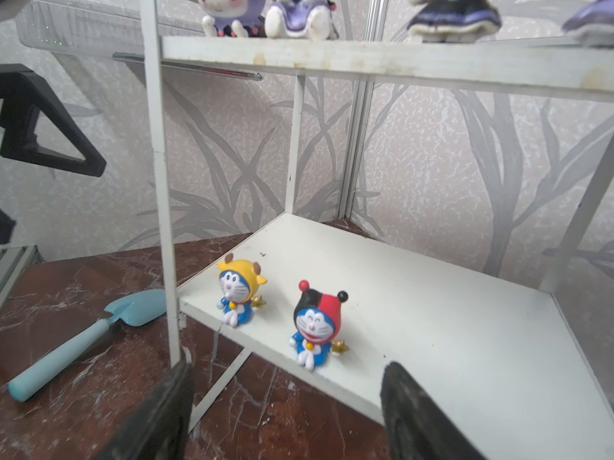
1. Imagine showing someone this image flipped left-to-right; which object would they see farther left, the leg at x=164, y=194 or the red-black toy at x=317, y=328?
the red-black toy
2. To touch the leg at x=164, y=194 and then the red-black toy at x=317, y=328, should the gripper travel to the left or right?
right
